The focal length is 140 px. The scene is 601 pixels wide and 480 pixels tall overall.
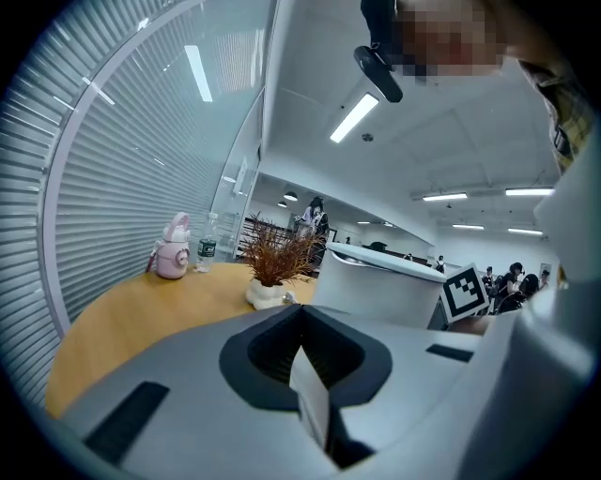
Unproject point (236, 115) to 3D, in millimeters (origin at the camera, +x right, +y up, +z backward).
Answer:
(-492, 940, -834)

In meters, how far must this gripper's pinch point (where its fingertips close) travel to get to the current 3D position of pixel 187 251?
0.45

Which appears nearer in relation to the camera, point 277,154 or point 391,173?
point 277,154

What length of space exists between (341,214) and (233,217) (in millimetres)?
3833

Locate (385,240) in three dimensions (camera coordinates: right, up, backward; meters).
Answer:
(3.351, -0.110, -5.101)

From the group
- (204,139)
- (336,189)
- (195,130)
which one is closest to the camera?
(195,130)

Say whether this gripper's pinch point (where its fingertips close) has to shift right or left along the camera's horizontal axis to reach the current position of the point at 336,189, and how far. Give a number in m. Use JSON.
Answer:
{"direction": "right", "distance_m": 0.955}

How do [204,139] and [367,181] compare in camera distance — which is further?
[367,181]

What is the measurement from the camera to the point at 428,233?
4920 mm

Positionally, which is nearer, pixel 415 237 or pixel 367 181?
pixel 367 181

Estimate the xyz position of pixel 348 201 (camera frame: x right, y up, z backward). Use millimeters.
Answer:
(1335, 1013, -3728)

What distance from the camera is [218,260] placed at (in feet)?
5.70

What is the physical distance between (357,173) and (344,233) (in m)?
2.13

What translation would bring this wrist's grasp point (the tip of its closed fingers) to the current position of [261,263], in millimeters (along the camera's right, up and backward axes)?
(-107, -14, -243)

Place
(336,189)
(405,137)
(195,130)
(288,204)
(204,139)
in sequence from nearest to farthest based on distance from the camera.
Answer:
(195,130), (204,139), (405,137), (336,189), (288,204)

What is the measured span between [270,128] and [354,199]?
2.74 m

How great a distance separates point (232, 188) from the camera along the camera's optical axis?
1.52 metres

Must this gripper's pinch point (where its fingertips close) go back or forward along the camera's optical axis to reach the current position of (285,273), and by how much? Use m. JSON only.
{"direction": "forward", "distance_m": 0.274}

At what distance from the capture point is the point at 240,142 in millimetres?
1202

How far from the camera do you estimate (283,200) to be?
4.87 metres

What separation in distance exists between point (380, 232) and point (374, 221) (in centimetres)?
51.9

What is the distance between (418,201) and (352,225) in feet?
9.39

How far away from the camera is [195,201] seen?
0.76 m

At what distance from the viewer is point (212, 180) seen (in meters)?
0.92

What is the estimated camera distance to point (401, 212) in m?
4.30

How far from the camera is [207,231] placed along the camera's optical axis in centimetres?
47.7

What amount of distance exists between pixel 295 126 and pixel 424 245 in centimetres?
664.8
